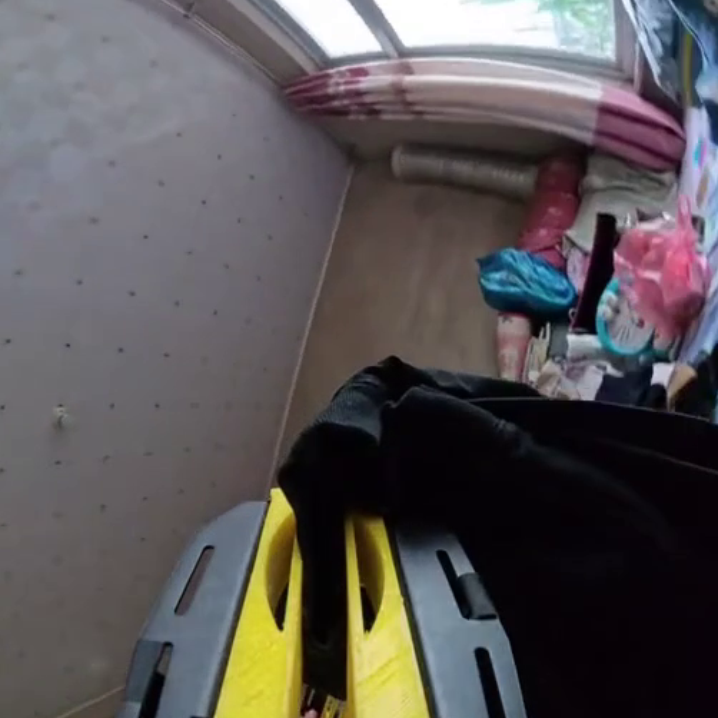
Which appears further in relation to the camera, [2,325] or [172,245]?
[172,245]

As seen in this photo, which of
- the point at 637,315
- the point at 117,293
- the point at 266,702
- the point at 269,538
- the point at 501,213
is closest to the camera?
the point at 266,702

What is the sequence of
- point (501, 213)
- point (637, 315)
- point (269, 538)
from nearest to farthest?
1. point (269, 538)
2. point (637, 315)
3. point (501, 213)

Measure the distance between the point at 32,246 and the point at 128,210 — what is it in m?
0.50

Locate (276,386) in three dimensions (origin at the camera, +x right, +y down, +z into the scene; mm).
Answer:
(-591, 190, 2879)

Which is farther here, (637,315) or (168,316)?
(168,316)

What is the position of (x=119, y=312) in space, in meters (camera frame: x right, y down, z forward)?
(-1.122, -0.287, 1.756)

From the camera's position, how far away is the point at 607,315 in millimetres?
1294

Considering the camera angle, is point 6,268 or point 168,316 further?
point 168,316

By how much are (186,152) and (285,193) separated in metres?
0.74

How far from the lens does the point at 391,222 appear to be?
2829 mm

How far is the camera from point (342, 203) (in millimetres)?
3033

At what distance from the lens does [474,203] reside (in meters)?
2.56

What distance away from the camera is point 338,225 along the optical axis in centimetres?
303.9

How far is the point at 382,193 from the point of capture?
2.90m

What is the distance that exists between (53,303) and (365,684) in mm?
1939

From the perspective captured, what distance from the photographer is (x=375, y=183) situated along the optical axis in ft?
9.65

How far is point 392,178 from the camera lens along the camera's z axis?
2.88 meters

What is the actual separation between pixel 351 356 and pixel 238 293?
34.47 inches

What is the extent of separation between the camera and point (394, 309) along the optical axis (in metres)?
2.72

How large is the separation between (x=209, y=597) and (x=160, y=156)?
2.29 metres

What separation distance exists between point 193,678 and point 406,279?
9.005 ft

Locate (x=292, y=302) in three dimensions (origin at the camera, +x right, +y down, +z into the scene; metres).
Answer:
(-0.459, -0.406, 2.869)
